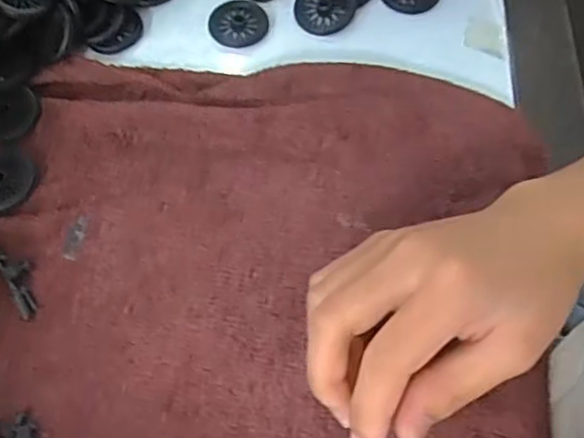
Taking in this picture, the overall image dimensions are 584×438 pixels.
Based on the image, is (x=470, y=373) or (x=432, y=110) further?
(x=432, y=110)

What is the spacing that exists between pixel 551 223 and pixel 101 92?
0.801 ft

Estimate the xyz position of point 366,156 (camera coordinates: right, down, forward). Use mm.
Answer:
(39, -35, 358)

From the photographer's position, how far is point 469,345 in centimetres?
26.6

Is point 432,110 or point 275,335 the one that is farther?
point 432,110

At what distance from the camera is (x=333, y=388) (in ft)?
0.860

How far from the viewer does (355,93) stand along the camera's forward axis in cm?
37.1

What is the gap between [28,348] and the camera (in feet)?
0.973

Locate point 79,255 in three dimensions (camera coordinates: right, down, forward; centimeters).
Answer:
(-11.2, 1.9, 32.1)

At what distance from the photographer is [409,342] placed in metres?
0.250

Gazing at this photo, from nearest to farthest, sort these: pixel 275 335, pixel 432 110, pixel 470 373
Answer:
pixel 470 373 < pixel 275 335 < pixel 432 110

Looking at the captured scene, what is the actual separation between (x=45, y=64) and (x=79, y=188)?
86mm

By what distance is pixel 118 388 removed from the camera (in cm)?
29.3

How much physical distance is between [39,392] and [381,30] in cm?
28.9

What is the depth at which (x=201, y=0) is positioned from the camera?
414mm

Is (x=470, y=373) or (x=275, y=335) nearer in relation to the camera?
(x=470, y=373)

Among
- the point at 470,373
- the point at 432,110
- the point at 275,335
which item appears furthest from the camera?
the point at 432,110

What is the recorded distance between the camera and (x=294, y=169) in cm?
35.4

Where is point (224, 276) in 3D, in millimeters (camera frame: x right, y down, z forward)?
(-36, 29, 324)

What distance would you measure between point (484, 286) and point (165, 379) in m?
0.146

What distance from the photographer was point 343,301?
256 mm

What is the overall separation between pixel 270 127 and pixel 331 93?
46 mm

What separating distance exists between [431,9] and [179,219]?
0.216 meters
